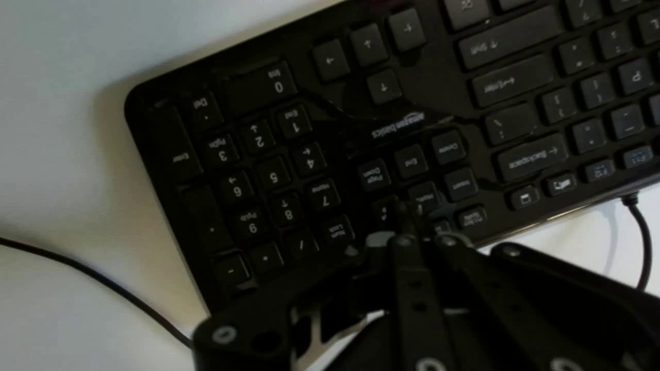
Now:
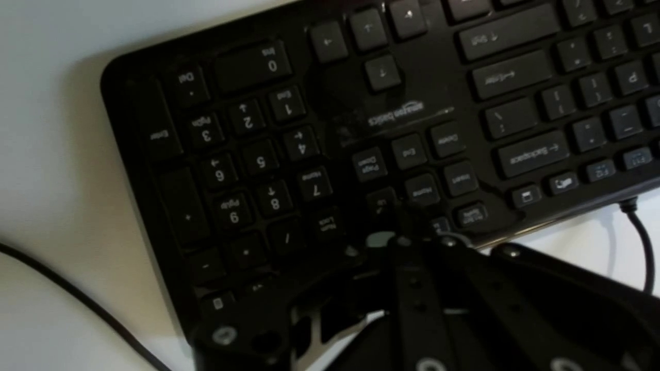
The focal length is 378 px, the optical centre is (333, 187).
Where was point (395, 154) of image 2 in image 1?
[398, 164]
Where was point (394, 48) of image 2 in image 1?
[394, 62]
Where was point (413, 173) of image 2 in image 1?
[416, 181]
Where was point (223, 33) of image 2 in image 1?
[230, 58]
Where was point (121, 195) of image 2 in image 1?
[152, 208]
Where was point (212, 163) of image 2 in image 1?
[230, 180]
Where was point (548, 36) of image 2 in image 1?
[550, 39]
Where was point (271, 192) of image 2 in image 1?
[284, 205]
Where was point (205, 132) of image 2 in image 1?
[221, 152]
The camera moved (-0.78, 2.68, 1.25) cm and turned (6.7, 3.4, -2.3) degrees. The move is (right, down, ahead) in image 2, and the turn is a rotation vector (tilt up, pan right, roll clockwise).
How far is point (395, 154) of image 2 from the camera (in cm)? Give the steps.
Match in image 1: (398, 164)
Lens distortion: small
Without the rotation = (398, 164) rotated by (-6.7, -3.4, 2.3) degrees = (375, 210)
Disparity in y = 210 - 154 = 56 px
Pixels from centre = 210 - 187 = 23 px
Depth = (focal length × move down - pixels from centre × move ahead) / disparity = (378 × 2.68 - 23 × 1.25) / 56 = (1013.04 - 28.75) / 56 = 984.29 / 56 = 17.6 cm
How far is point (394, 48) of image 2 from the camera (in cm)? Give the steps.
Match in image 1: (394, 62)
Lens distortion: small
Without the rotation = (394, 62) rotated by (-6.7, -3.4, 2.3) degrees = (374, 112)
Disparity in y = 112 - 48 = 64 px
Pixels from centre = 112 - 187 = -75 px
Depth = (focal length × move down - pixels from centre × move ahead) / disparity = (378 × 2.68 - (-75) × 1.25) / 64 = (1013.04 - (-93.75)) / 64 = 1106.79 / 64 = 17.3 cm
